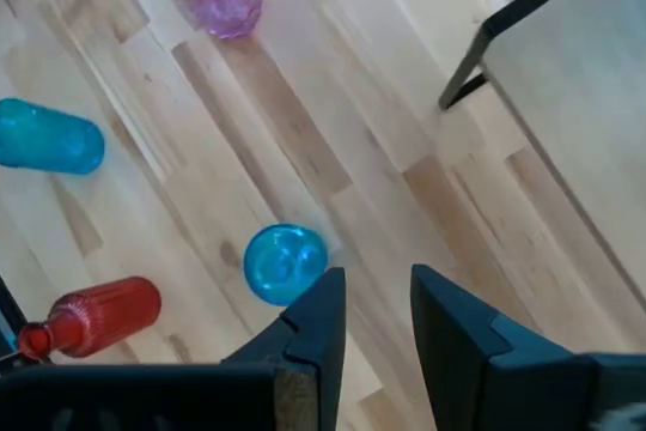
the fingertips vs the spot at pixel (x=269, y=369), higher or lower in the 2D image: higher
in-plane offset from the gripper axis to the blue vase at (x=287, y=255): left: 5.5 centimeters and down: 8.5 centimeters
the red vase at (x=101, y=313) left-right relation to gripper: left
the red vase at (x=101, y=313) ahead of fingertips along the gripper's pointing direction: 19.3 centimeters
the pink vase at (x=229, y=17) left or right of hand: left
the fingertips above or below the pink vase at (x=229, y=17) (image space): below
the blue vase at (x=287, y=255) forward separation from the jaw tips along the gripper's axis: 18.8 centimeters
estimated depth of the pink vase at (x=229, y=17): 37.9 centimeters
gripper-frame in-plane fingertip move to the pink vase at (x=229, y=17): left: 12.2 centimeters and up: 10.5 centimeters
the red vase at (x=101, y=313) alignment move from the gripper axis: left: 22.4 centimeters and down: 14.5 centimeters
